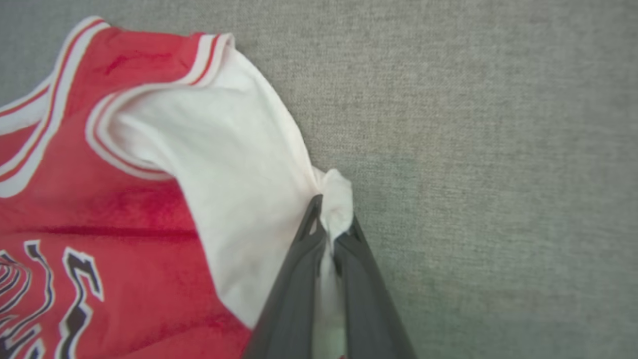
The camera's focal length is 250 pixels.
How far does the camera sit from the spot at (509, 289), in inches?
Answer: Approx. 3.6 in.
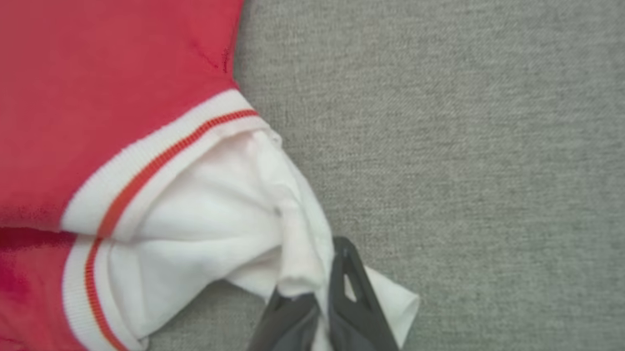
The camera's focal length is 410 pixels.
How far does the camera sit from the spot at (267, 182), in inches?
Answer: Approx. 4.0 in.
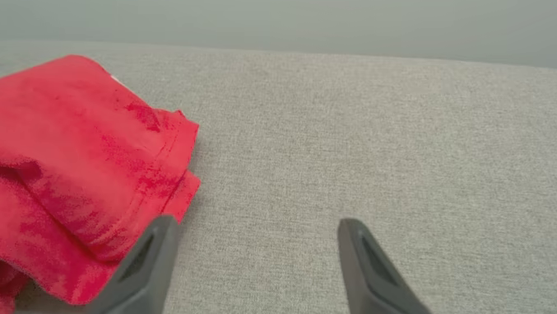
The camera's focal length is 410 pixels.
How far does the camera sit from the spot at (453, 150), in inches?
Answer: Approx. 12.0 in.
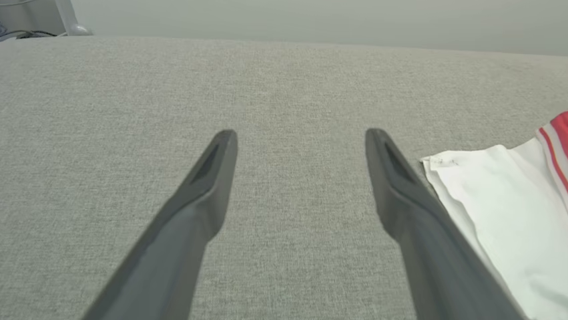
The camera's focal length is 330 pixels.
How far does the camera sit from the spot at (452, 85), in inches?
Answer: Approx. 13.6 in.
